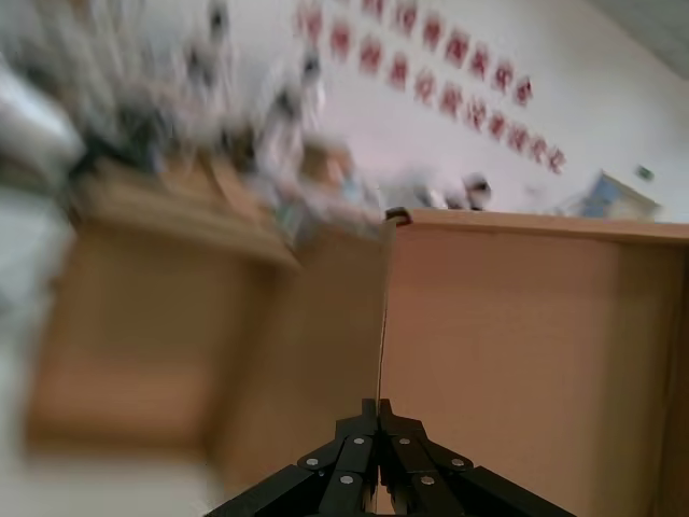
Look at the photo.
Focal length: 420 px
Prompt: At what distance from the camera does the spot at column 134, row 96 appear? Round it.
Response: About 273cm.

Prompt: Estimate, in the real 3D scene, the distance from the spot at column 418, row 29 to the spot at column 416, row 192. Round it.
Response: Around 175cm.

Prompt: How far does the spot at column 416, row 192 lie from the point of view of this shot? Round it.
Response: That's 511cm.

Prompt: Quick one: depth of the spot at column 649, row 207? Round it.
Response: The camera is 609cm from the spot at column 649, row 207.

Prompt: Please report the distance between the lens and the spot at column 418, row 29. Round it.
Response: Estimated at 440cm.

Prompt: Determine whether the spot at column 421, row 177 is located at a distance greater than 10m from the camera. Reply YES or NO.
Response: NO

